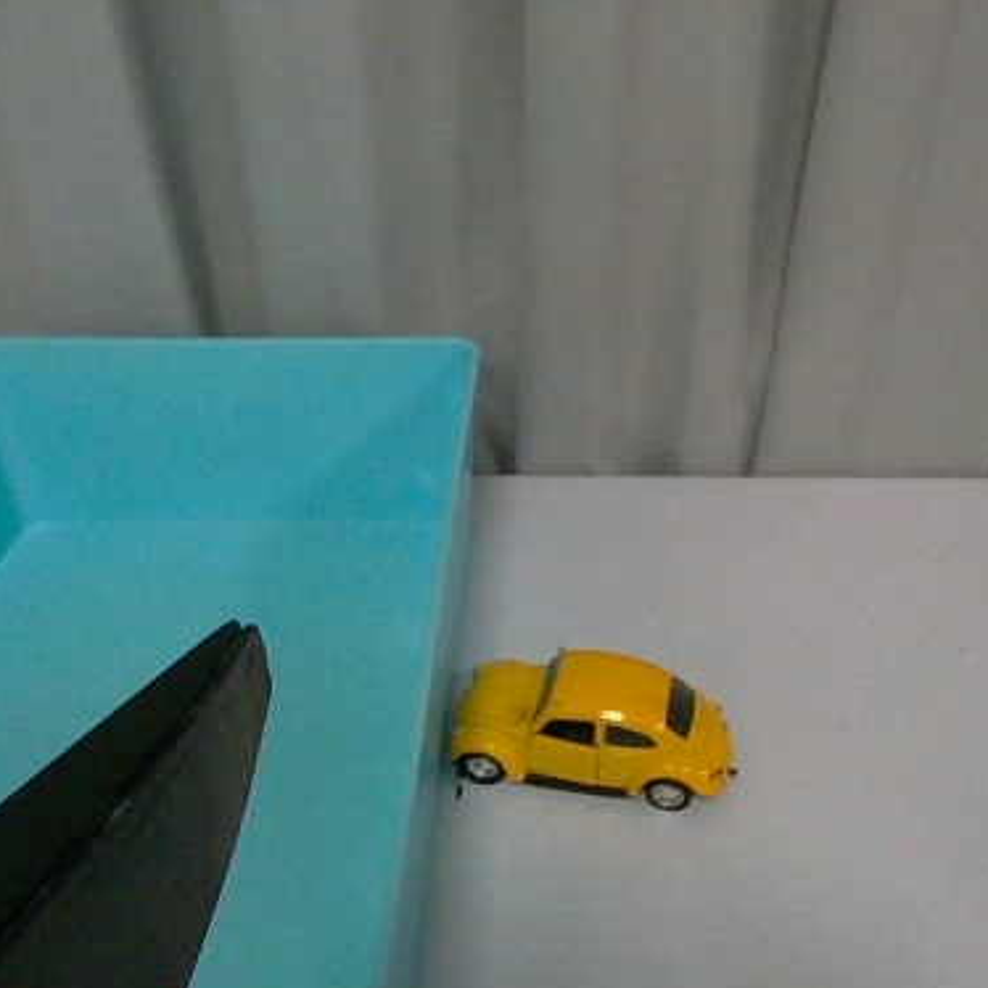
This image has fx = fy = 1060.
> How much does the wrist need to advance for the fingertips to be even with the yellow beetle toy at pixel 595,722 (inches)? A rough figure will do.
8 inches
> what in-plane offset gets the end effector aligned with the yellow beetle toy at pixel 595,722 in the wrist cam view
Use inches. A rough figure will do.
0 inches left / 9 inches down
